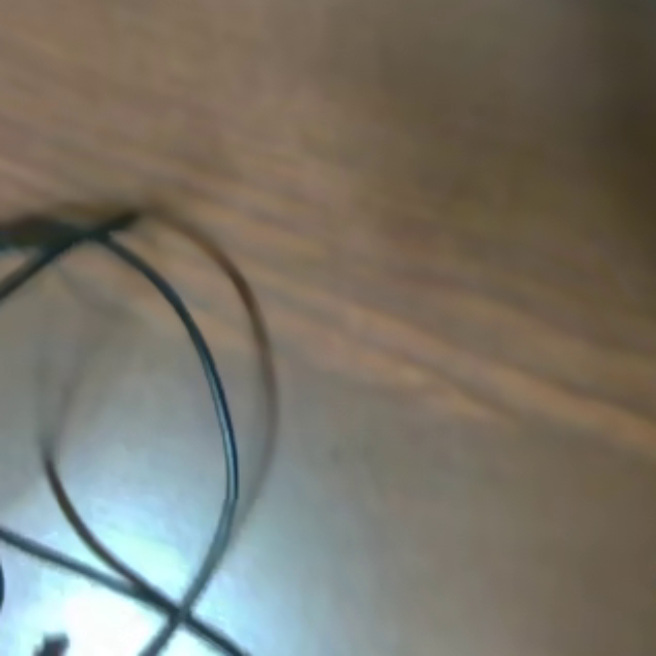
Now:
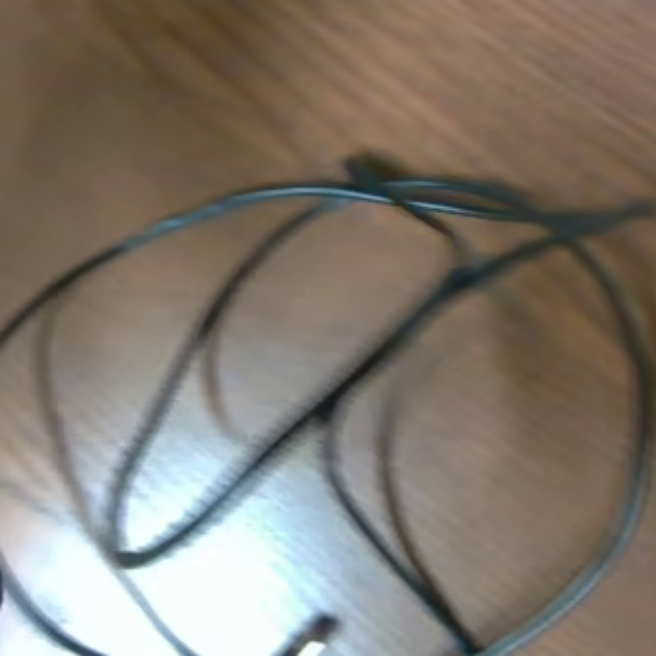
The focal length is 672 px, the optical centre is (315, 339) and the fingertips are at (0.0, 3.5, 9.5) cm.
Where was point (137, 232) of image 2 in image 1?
out of view
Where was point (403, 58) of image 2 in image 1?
out of view
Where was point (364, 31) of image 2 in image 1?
out of view
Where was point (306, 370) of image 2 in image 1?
out of view
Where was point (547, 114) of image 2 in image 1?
[94, 132]
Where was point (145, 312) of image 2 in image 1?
out of view
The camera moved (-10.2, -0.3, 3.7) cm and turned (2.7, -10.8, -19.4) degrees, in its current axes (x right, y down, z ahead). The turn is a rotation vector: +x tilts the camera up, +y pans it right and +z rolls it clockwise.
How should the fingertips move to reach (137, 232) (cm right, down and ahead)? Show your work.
Same point in image 1: out of view, so can't triangulate
Depth by eye ≈ 29.5 cm
Right of the camera = (x - centre x) * depth / focal length = (137 - 315) * 29.5 / 672 = -7.8 cm
Down from the camera = (y - centre y) * depth / focal length = (232 - 339) * 29.5 / 672 = -4.7 cm
Offset = (right, down, depth) - fingertips = (-7.8, -4.7, 29.5) - (0.0, 3.5, 9.5) = (-7.8, -8.2, 20.0) cm
Would the fingertips close on that exact spot? no
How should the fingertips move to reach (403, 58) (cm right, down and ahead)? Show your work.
Same point in image 1: out of view, so can't triangulate
Depth by eye ≈ 28.3 cm
Right of the camera = (x - centre x) * depth / focal length = (403 - 315) * 28.3 / 672 = 3.7 cm
Down from the camera = (y - centre y) * depth / focal length = (58 - 339) * 28.3 / 672 = -11.8 cm
Offset = (right, down, depth) - fingertips = (3.7, -11.8, 28.3) - (0.0, 3.5, 9.5) = (3.7, -15.3, 18.8) cm
Would the fingertips close on that exact spot? no
